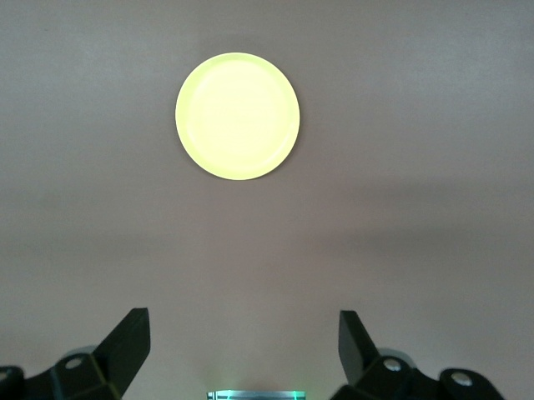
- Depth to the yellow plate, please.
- ~495 millimeters
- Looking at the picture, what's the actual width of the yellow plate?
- ~187 millimeters
